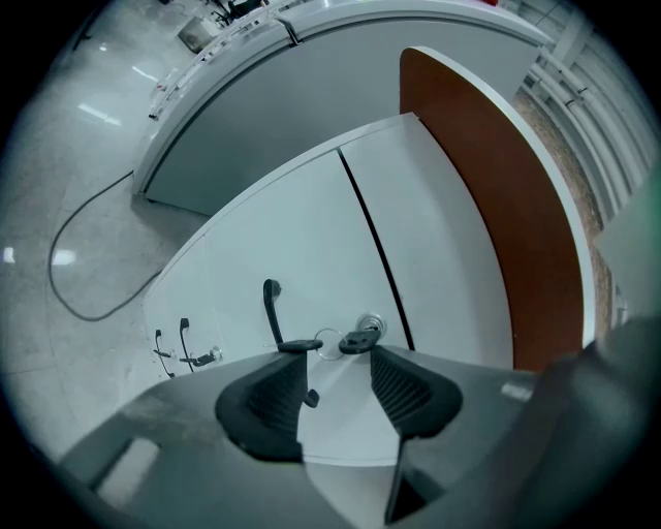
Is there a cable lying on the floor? Yes, a dark cable lies on the floor at the left.
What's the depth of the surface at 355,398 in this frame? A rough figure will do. 10 cm.
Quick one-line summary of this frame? A wrist-camera view shows a gripper with black ribbed fingers in front of a white cabinet with black handles and a key in its lock.
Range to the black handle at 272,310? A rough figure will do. 12 cm.
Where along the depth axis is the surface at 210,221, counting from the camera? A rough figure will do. 16 cm.
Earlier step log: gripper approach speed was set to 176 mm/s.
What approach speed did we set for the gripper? 176 mm/s
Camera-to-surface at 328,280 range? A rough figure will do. 11 cm.
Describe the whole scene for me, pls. A gripper with two dark ribbed fingers reaches toward a white cabinet with black handles and keys in its locks. A reddish-brown panel with a white edge stands at the right, and a large grey-sided piece of furniture is behind the cabinet. A dark cable curves across the shiny pale floor on the left.
